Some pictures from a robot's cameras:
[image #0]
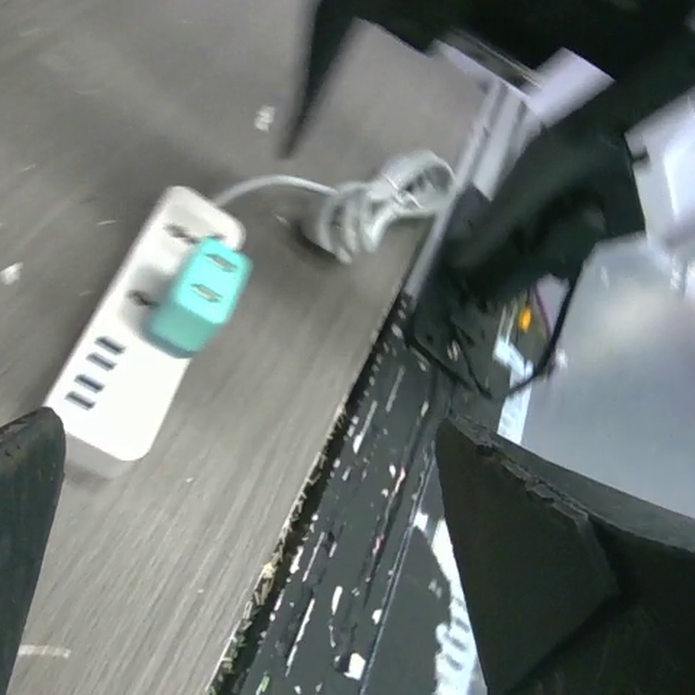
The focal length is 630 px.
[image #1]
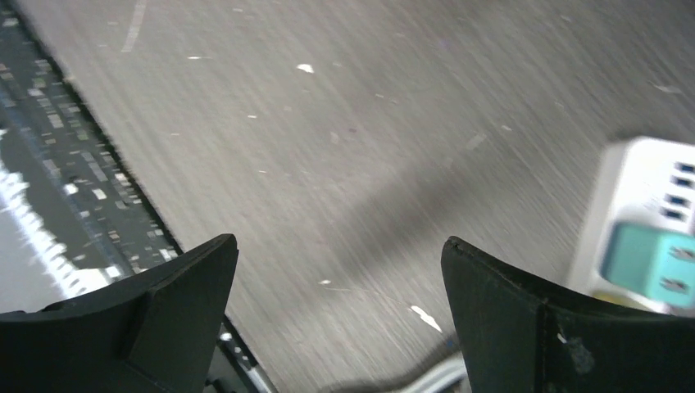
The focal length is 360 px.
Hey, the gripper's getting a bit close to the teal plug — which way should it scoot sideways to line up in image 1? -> right
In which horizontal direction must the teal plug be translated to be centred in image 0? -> right
